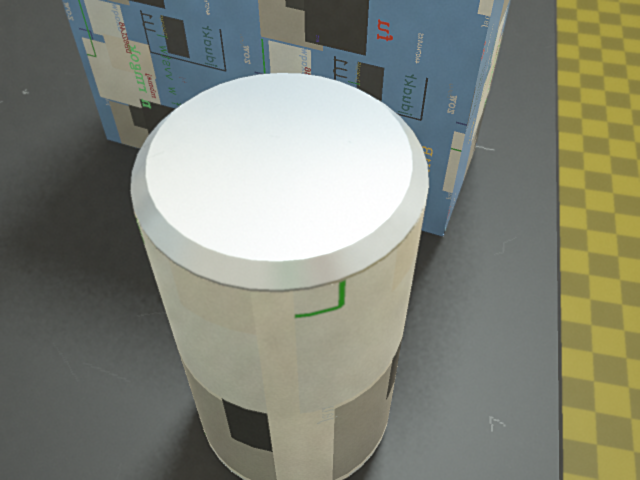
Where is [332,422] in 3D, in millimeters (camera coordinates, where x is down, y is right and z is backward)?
(49, 3, -186)

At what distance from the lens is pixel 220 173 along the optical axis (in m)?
0.148

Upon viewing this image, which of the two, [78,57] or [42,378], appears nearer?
[42,378]

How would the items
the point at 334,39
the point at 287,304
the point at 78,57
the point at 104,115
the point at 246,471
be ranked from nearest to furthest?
the point at 287,304 < the point at 246,471 < the point at 334,39 < the point at 104,115 < the point at 78,57

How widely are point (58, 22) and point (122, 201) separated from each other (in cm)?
15.1

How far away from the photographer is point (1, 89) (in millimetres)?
357

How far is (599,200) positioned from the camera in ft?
3.785

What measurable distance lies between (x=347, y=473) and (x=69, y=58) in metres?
0.272

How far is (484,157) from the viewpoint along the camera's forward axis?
325 millimetres

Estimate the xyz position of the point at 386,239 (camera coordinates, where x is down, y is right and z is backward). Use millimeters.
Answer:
(0, 13, -139)

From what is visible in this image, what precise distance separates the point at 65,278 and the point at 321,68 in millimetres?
134

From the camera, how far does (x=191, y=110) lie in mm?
161

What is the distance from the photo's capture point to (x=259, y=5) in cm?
24.0

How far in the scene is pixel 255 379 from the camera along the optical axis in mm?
163

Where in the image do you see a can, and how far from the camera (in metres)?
(285, 265), 0.133 metres

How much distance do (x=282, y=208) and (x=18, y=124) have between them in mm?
249

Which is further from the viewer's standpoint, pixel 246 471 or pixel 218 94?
pixel 246 471

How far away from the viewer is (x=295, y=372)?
0.160 meters
